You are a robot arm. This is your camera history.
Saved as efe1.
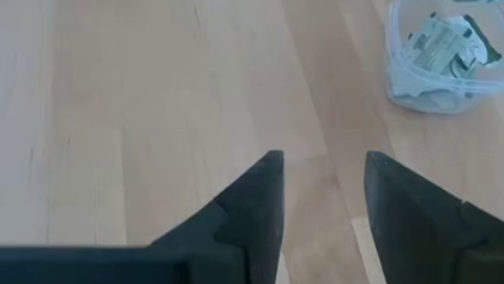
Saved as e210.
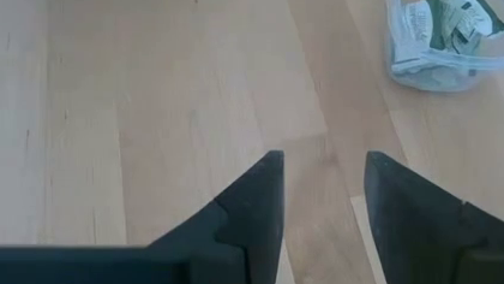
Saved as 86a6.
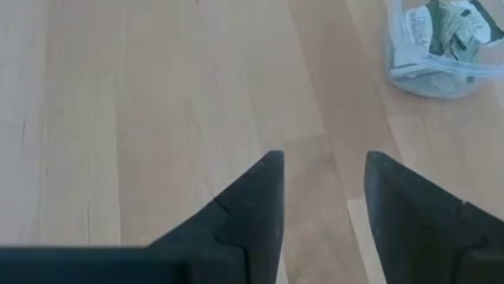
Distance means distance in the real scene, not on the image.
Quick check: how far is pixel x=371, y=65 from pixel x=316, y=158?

~89mm

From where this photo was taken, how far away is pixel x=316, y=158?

Roughly 263mm.

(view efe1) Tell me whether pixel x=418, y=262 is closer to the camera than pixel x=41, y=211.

Yes

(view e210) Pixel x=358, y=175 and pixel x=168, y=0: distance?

They're about 201mm apart.

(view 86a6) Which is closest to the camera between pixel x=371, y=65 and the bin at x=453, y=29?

The bin at x=453, y=29 sits closer.

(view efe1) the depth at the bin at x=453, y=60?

246mm, roughly.

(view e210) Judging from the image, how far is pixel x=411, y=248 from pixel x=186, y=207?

Just about 190mm.

